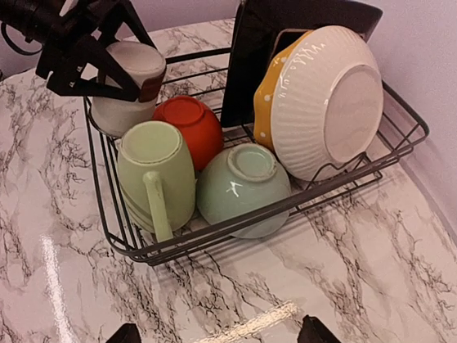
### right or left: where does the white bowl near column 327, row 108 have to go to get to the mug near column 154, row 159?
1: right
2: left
2

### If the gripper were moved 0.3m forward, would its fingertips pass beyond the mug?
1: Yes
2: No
1

